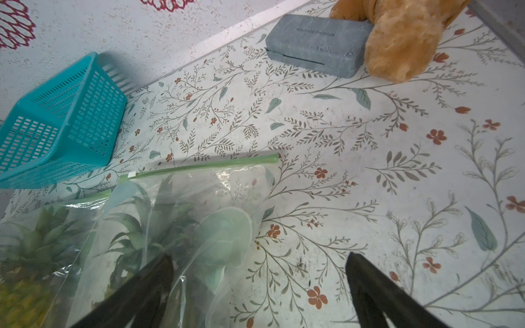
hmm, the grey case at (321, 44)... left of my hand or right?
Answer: Right!
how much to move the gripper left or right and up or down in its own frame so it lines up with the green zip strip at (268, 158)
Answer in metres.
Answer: The gripper should go 0.010 metres right and 0.021 metres down.
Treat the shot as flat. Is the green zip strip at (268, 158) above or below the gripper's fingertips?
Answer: The green zip strip at (268, 158) appears above the gripper's fingertips in the shot.
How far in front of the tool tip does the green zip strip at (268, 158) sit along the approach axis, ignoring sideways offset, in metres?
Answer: That'd be 0.161 metres.
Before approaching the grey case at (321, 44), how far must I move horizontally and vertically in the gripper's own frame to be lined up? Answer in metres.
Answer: The sideways and vertical offset from the gripper's axis to the grey case at (321, 44) is 0.087 metres right and 0.110 metres up.
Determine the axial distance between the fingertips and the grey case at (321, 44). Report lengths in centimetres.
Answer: 25.0 centimetres from the fingertips.
